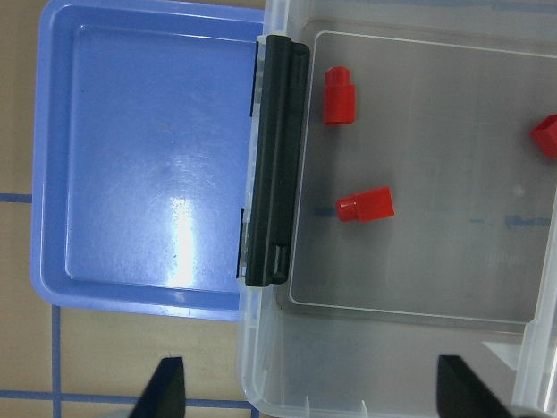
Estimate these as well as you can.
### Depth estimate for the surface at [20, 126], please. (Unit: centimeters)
Looks like 46.4 centimeters.

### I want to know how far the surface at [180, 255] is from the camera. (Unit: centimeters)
The surface at [180, 255] sits about 47.8 centimeters away.

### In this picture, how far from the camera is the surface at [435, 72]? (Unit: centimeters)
45.9 centimeters from the camera.

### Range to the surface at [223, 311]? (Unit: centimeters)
It's 45.9 centimeters away.

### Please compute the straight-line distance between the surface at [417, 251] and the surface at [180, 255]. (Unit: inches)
Just about 10.8 inches.

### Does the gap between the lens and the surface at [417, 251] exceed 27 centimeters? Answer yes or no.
yes

